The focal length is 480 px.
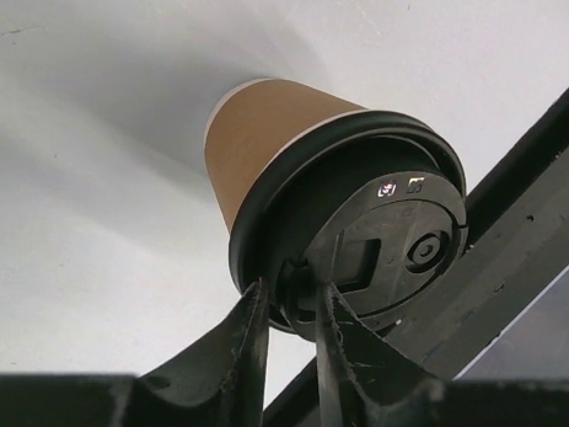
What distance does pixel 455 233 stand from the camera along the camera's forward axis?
168mm

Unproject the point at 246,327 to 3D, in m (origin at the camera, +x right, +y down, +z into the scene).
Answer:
(-0.009, 0.028, 0.115)

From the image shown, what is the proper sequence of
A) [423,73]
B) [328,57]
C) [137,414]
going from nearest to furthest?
[137,414]
[328,57]
[423,73]

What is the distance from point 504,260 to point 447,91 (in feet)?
0.540

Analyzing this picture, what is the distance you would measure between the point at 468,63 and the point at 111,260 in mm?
221

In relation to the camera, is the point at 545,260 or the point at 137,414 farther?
the point at 545,260

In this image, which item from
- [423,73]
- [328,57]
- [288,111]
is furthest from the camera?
[423,73]

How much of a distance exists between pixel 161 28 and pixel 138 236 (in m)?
0.099

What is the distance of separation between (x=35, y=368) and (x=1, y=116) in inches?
5.40

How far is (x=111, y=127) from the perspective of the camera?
0.691ft

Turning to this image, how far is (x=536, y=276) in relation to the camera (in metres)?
0.399

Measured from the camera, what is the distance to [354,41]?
0.236m

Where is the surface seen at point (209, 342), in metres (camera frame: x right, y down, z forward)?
(-0.016, 0.027, 0.099)

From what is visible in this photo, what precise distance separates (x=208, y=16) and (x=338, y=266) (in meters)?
0.123

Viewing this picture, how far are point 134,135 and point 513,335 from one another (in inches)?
15.09

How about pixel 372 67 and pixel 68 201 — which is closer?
pixel 68 201

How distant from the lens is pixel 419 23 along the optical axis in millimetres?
246

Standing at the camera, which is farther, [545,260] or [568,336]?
[568,336]

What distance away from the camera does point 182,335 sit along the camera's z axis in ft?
0.930

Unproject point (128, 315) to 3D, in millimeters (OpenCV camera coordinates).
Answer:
(-85, 56, 261)

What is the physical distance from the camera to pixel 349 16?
9.02 inches

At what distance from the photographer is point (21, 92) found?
7.53 inches

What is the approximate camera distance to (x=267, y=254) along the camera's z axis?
0.150 meters
